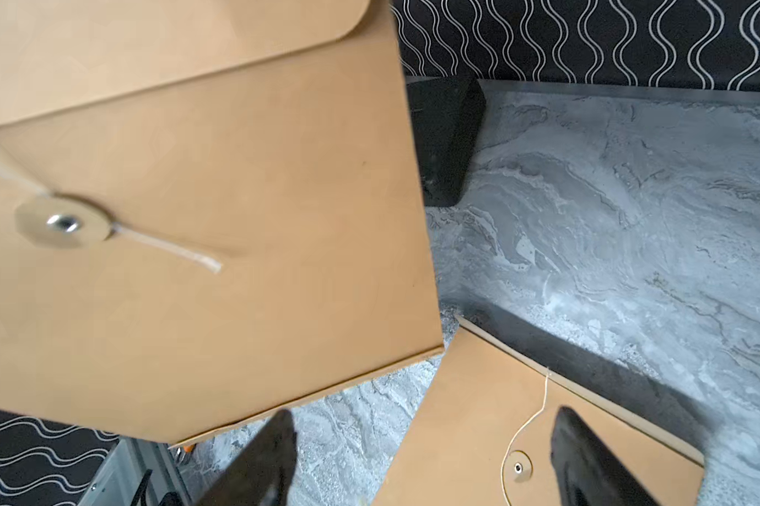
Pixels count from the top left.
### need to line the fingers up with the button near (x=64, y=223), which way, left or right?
To grasp the button near (x=64, y=223), the jaws have to slide left.

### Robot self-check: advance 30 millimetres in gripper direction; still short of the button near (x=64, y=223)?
yes

